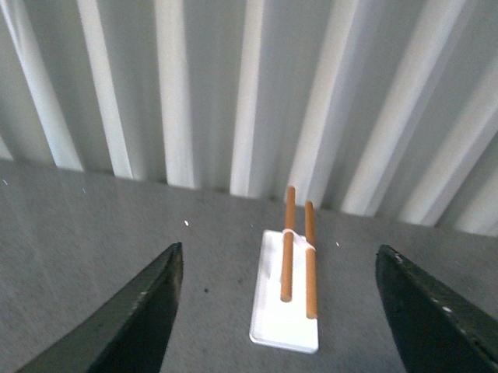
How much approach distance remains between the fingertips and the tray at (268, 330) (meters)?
0.206 m or so.
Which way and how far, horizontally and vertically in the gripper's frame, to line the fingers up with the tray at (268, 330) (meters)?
Go 0.020 m to the right and 0.326 m down.
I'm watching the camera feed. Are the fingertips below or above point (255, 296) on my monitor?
In the 2D image, the fingertips are above point (255, 296).
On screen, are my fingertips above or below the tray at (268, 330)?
The fingertips appear above the tray at (268, 330) in the frame.
